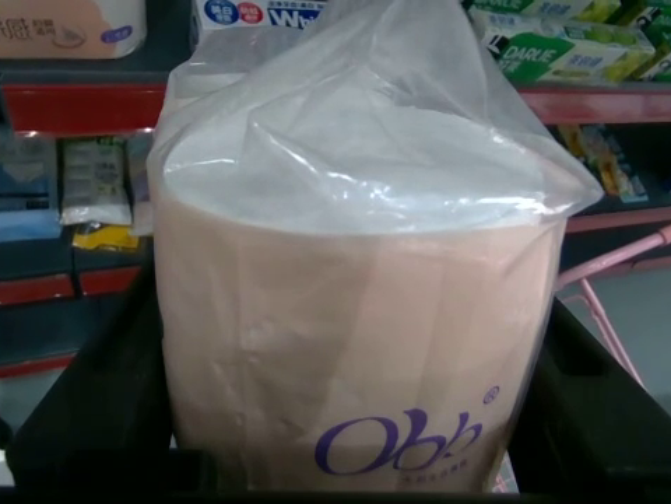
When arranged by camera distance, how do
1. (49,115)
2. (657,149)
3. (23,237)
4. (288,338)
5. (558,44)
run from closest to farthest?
(288,338)
(49,115)
(558,44)
(23,237)
(657,149)

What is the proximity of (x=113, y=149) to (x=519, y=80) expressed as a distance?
1.946ft

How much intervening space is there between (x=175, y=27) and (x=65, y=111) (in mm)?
117

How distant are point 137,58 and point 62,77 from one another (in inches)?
2.31

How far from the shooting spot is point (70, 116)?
335 millimetres

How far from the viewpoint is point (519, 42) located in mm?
459

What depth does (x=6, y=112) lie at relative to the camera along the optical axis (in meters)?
0.315

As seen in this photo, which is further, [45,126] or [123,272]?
[123,272]

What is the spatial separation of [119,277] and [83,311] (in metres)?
0.375

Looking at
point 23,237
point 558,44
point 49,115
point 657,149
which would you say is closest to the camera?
point 49,115

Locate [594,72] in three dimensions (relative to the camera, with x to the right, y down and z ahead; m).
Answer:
(0.284, -0.199, 0.541)

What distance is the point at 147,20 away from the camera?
0.366 m

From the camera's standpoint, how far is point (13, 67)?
1.013 feet

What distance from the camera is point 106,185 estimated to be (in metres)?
0.687

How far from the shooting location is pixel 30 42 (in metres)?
0.303

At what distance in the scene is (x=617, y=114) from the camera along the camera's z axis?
597 mm

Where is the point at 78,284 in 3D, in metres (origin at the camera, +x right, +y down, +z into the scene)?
(-0.400, 0.051, 0.674)

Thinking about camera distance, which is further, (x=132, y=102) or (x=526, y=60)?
(x=526, y=60)

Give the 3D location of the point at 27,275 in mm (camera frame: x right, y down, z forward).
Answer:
(-457, 34, 634)

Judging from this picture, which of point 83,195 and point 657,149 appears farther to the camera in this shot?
point 657,149

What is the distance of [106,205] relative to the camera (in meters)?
0.672

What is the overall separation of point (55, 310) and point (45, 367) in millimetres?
123

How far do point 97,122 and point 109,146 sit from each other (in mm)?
418
